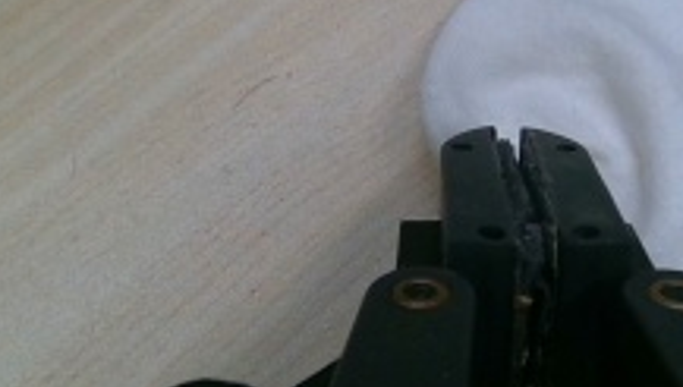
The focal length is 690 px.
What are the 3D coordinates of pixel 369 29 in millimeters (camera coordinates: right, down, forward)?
(6, -31, 129)

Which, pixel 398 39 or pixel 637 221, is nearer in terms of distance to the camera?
pixel 637 221

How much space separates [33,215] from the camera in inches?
4.75

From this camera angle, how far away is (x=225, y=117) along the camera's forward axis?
0.125m

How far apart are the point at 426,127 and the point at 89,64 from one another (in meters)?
0.062

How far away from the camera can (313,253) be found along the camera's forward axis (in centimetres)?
11.4

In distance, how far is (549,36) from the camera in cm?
11.2

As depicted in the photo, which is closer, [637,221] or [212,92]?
[637,221]

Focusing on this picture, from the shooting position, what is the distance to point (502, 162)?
9.3 cm

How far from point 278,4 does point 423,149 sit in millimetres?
41

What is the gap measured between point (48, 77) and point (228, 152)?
0.036 metres

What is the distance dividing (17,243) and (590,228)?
3.57 inches

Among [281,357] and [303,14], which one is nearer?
[281,357]

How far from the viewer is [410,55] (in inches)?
4.98

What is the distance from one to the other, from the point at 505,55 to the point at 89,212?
0.073 m

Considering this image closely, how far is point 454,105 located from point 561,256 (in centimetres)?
4.3

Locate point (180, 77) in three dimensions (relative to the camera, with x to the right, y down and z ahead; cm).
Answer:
(-2.8, -2.1, 12.8)

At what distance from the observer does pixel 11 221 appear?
0.395 ft

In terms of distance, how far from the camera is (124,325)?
0.370ft

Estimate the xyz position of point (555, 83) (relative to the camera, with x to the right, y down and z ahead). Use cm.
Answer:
(3.4, -1.8, 10.5)

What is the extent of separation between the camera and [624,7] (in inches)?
4.78
